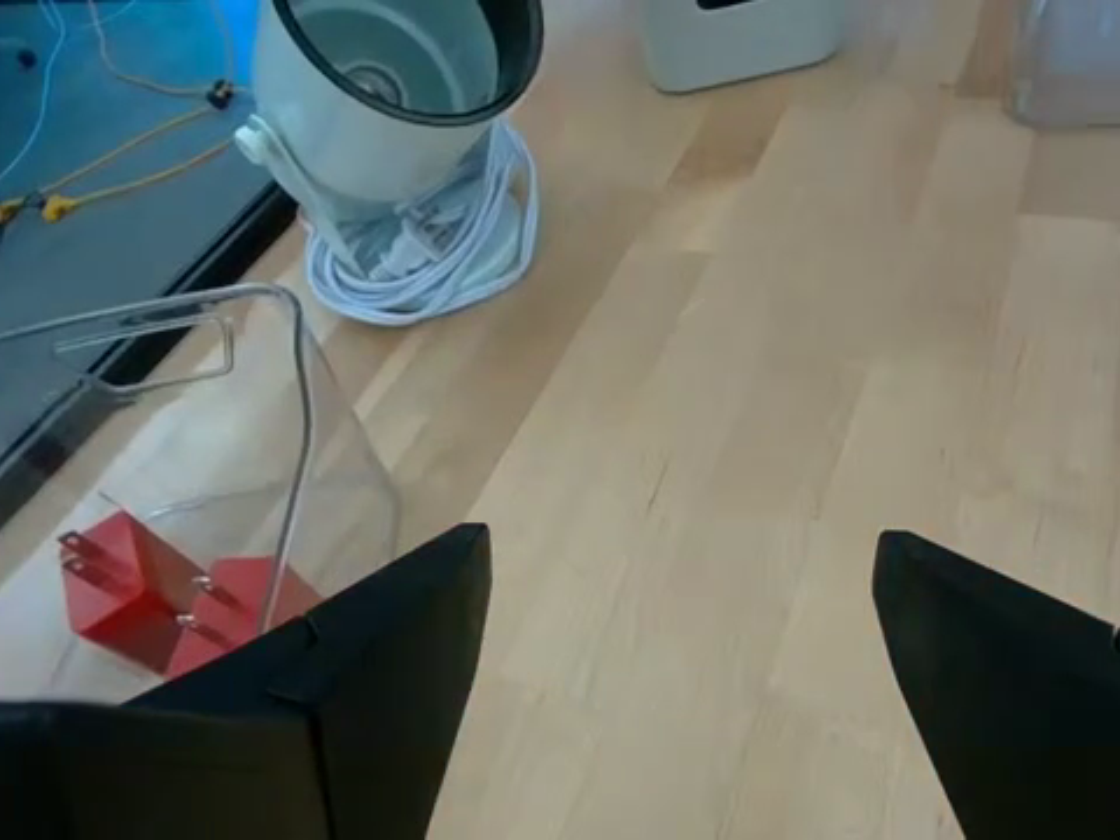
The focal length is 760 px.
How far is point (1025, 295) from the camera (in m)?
0.336
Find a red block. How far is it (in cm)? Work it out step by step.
Position in the image: (127, 575)
Edges: (93, 641), (148, 530)
Apparent size = √((148 - 93)² + (641 - 530)²) = 124 px
True size ≈ 4.3 cm
Depth = focal length · true size / apparent size = 760 · 4.3 / 124 = 26.4 cm
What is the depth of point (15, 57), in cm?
340.5
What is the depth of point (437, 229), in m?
0.397
